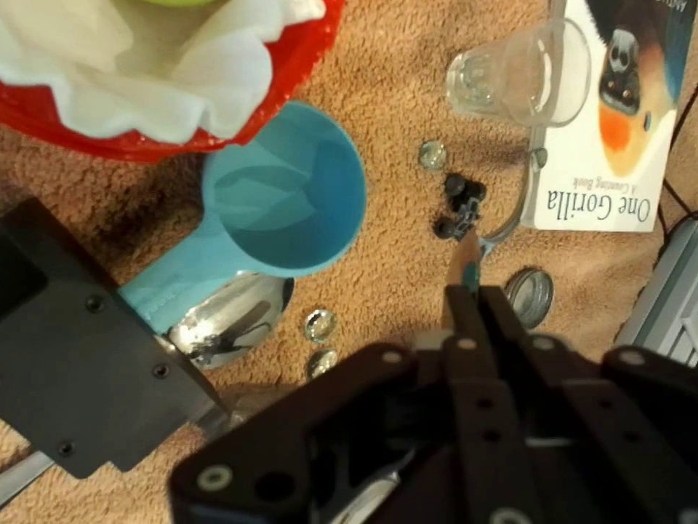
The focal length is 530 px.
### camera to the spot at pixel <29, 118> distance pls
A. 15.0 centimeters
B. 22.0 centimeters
A

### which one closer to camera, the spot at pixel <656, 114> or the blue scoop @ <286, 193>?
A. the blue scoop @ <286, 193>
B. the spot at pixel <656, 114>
A

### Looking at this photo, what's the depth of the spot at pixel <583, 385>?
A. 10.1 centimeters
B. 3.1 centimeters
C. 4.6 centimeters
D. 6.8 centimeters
A

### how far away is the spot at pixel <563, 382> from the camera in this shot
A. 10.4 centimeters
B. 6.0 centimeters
A

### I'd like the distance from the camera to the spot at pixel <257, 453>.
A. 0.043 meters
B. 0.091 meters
B

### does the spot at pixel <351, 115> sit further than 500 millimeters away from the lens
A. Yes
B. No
B

